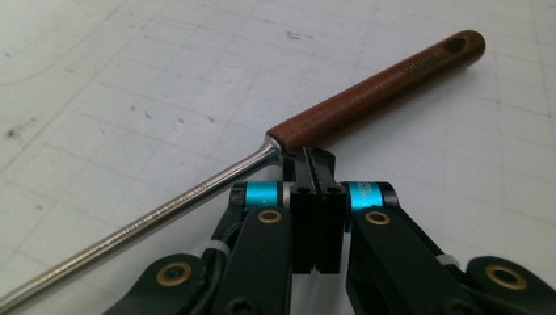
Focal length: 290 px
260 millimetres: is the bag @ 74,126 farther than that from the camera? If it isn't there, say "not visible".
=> not visible
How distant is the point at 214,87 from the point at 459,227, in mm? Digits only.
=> 125
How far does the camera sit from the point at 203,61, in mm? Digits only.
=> 154
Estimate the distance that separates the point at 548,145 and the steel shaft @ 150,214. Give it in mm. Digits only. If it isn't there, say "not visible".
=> 175
